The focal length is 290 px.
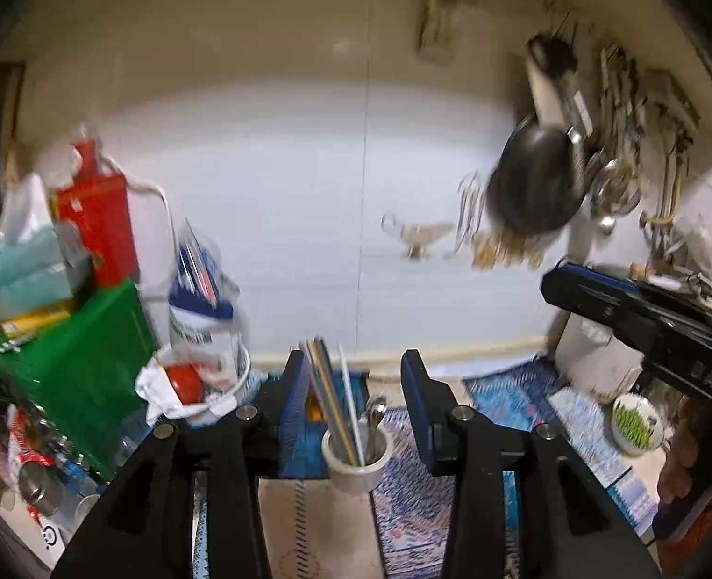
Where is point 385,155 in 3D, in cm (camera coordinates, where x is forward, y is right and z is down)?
(41.8, 4.6, -21.1)

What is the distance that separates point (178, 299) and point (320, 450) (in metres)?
0.325

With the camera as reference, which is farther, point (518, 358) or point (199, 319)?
point (518, 358)

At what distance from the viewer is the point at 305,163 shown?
41.0 cm

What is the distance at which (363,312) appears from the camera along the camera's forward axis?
54.2 cm

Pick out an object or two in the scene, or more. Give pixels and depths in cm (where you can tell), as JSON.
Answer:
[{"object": "table", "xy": [304, 536]}, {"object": "red tomato", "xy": [182, 384], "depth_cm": 36.2}, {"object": "small green-patterned dish", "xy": [636, 424]}, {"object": "spoon bowl", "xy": [376, 413], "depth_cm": 37.5}, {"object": "green board", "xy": [75, 358]}, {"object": "white cup", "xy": [357, 457], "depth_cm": 35.4}]

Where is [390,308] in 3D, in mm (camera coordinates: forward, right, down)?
(545, 65, 36)

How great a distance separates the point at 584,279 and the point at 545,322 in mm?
661

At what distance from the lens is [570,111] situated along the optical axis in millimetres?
309

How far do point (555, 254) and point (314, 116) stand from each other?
1.877ft

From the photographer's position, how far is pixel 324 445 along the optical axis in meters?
0.340

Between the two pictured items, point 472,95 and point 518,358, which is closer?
point 472,95

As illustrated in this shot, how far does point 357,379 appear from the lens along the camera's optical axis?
58.1 centimetres

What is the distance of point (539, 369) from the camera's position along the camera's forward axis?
57.9cm

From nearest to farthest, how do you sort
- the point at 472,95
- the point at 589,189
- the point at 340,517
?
1. the point at 340,517
2. the point at 472,95
3. the point at 589,189

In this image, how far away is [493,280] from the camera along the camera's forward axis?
54.6 cm

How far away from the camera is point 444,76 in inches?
14.12

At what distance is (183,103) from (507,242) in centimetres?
64.4
